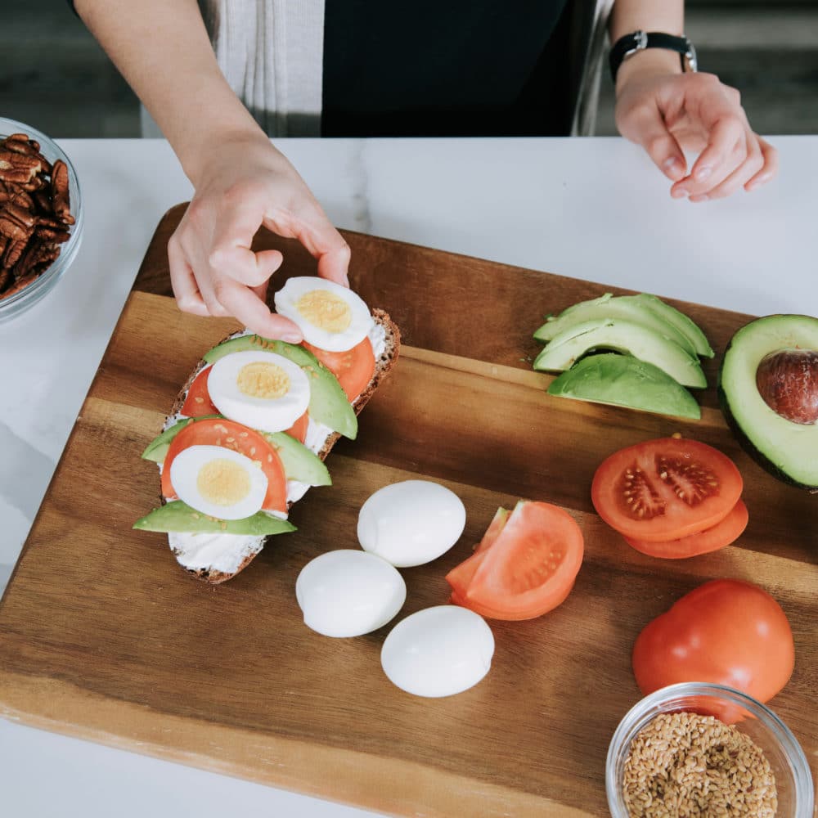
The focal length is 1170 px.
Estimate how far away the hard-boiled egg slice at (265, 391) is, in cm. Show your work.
Edge pixels: (208, 391), (310, 391)
Physical span ≈ 5.0 cm
Apparent span = 310 − 208 = 102 px
Depth = focal length × physical span / apparent span = 1170 × 5.0 / 102 = 57.4 cm
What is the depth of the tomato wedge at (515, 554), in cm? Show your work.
Edge pixels: (448, 573), (578, 573)
Physical span ≈ 6.4 cm
Apparent span = 578 − 448 = 130 px
Depth = focal length × physical span / apparent span = 1170 × 6.4 / 130 = 57.6 cm
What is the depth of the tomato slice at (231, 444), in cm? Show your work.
Edge pixels: (161, 478), (286, 478)
Physical span ≈ 6.0 cm
Apparent span = 286 − 161 = 125 px
Depth = focal length × physical span / apparent span = 1170 × 6.0 / 125 = 56.2 cm
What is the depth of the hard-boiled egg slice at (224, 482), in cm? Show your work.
Edge pixels: (170, 482), (267, 482)
Physical span ≈ 4.6 cm
Apparent span = 267 − 170 = 97 px
Depth = focal length × physical span / apparent span = 1170 × 4.6 / 97 = 55.5 cm
